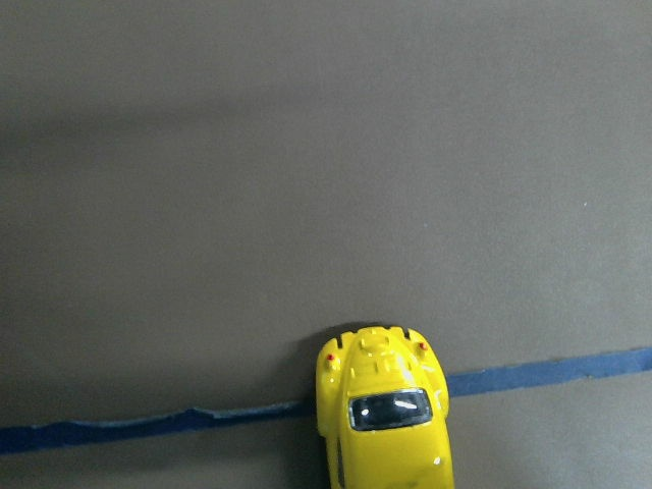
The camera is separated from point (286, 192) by 18 cm.
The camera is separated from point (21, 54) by 17 cm.
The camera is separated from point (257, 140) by 17 cm.
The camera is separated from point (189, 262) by 17 cm.
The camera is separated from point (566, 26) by 18 cm.
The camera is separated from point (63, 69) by 17 cm.
